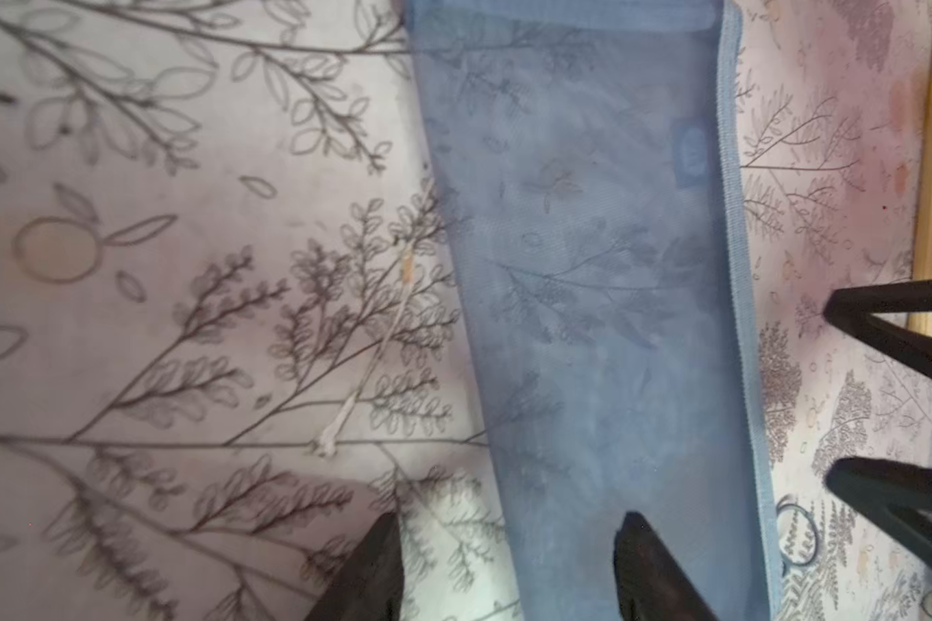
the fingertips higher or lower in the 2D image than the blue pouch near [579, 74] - lower
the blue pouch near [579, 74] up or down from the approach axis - up
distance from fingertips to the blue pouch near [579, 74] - 10 cm
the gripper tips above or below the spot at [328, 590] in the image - above
